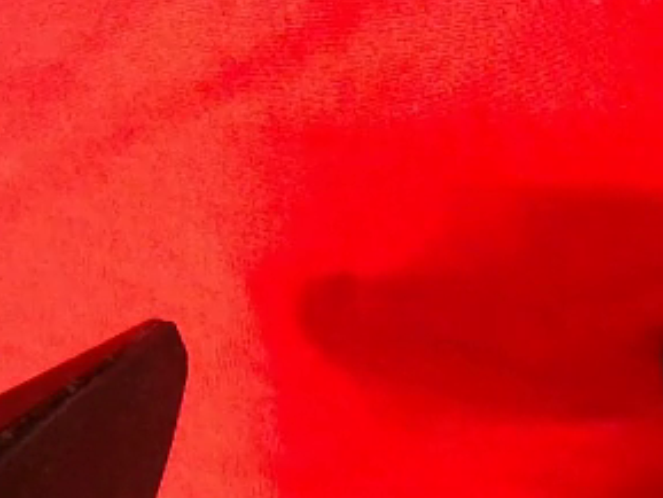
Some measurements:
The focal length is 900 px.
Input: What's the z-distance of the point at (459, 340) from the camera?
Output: about 15.6 centimetres
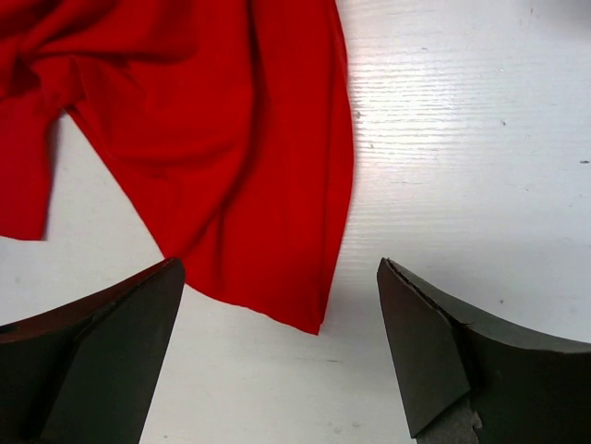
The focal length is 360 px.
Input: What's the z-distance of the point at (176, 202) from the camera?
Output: about 27.7 centimetres
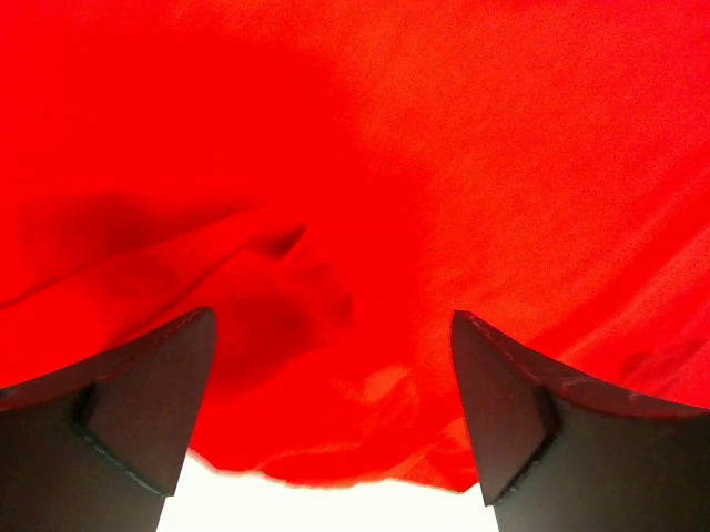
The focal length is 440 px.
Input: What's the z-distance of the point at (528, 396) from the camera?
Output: about 8.4 centimetres
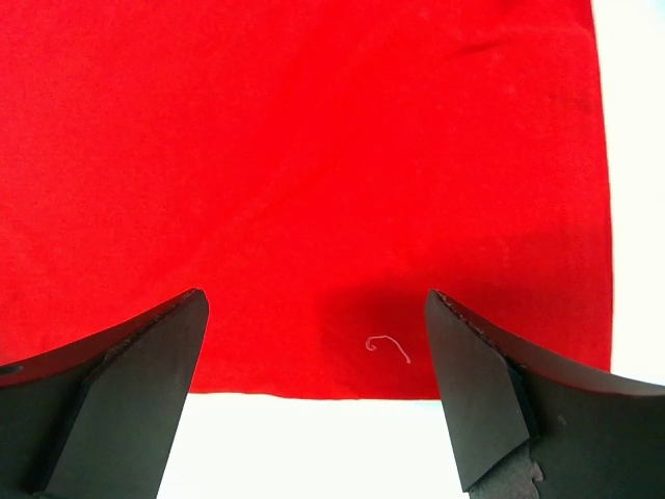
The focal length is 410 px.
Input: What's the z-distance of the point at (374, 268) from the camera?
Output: about 25.8 centimetres
